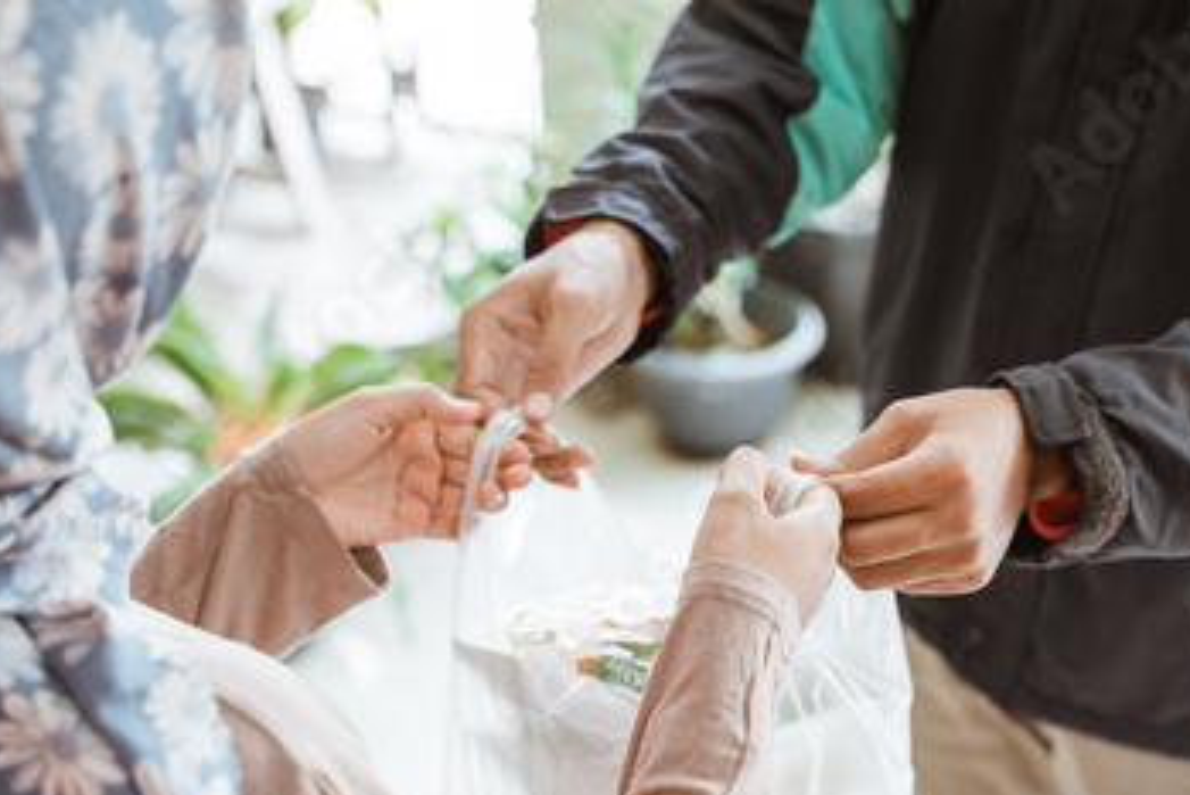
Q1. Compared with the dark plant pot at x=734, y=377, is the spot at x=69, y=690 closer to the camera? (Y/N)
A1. Y

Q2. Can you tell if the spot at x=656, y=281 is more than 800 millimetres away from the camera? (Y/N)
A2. Y

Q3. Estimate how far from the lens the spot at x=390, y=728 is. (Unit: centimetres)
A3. 236.5 centimetres

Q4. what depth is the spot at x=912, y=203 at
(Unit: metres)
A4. 1.496 metres

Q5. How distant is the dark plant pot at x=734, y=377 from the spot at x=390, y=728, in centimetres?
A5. 70.1 centimetres

